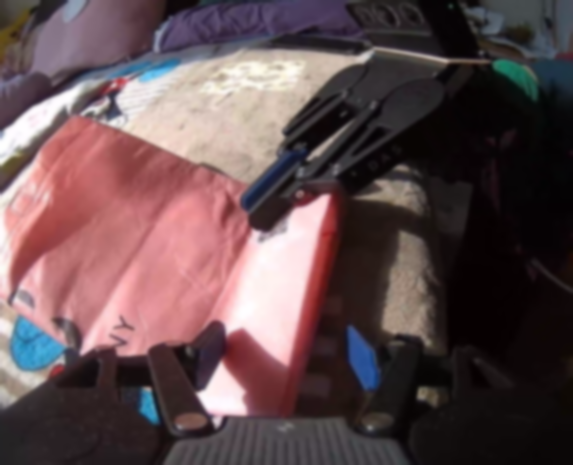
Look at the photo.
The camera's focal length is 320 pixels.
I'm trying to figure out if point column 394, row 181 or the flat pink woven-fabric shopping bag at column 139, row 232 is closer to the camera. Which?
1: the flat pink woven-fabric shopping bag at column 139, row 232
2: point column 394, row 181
1
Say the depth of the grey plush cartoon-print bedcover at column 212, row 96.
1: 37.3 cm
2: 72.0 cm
1
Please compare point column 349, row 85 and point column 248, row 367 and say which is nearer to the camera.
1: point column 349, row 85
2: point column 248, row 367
2
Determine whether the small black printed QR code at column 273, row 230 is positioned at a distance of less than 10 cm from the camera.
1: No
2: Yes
1
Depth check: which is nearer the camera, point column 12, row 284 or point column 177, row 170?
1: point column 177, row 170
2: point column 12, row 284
2
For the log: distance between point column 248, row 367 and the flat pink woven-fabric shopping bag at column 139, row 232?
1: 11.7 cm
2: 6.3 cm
1
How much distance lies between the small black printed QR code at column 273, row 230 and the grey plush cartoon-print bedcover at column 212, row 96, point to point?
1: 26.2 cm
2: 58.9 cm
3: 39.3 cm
1
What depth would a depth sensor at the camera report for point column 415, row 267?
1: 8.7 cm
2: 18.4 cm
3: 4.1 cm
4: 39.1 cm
2
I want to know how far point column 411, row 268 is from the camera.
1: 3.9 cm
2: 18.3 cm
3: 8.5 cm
2
